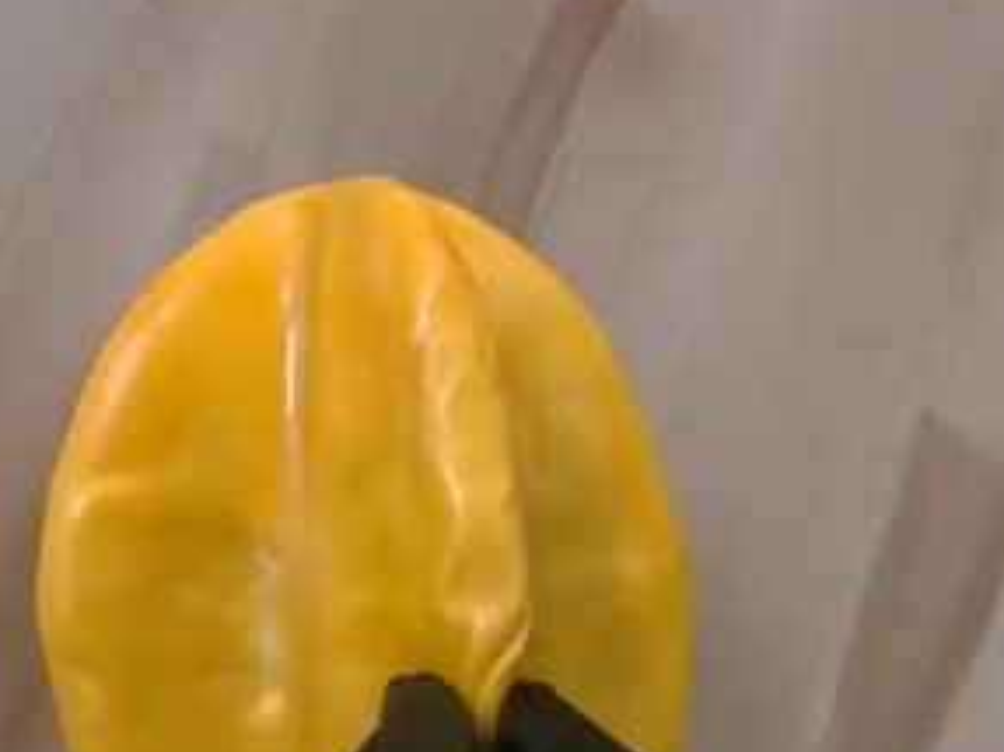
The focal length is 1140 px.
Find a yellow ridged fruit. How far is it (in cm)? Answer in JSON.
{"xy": [362, 494], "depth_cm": 11.4}
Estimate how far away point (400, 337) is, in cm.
11.6
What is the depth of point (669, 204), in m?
0.205
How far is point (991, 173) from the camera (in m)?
0.231
